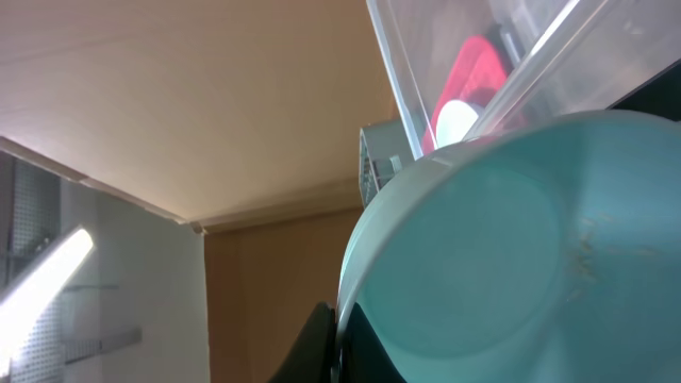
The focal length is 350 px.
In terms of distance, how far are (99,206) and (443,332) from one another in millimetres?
2787

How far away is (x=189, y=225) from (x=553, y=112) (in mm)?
1205

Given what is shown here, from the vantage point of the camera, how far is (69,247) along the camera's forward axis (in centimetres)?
172.9

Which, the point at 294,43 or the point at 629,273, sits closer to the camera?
the point at 629,273

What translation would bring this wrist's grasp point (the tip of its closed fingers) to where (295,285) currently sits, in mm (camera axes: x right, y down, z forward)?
(-145, 294, 1098)

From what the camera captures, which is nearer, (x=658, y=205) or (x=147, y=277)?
(x=658, y=205)

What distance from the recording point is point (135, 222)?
2433mm

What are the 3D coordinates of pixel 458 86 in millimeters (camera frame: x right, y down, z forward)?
(131, -112, 371)

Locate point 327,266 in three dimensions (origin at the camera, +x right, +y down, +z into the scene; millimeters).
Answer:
(-35, 266, 1212)

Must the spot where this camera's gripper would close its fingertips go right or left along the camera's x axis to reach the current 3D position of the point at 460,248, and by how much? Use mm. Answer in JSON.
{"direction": "right", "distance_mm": 50}

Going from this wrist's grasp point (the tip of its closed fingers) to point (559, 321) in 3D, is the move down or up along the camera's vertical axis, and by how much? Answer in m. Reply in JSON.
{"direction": "down", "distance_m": 0.018}

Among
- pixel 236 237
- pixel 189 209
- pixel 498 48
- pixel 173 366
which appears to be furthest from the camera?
pixel 173 366

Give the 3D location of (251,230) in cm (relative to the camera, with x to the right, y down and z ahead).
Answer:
(-31.7, 14.7, 127.9)

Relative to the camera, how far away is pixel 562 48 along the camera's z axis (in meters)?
0.21

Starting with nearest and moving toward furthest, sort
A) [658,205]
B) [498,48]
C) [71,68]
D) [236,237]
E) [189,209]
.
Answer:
[658,205] → [498,48] → [71,68] → [189,209] → [236,237]

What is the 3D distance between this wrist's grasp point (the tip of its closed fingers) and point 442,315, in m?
0.07

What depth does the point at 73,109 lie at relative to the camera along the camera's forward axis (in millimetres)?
605

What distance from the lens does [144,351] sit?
212.4 cm

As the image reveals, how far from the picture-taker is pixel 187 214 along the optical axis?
1.14 meters

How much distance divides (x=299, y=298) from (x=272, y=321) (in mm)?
115

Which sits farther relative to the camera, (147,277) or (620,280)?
(147,277)

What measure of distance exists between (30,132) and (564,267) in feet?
2.76

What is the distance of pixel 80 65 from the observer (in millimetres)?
524

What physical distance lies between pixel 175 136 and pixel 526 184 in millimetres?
747

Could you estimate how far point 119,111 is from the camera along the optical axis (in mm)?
633

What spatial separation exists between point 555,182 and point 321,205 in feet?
3.75

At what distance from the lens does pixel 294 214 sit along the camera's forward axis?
127.0cm
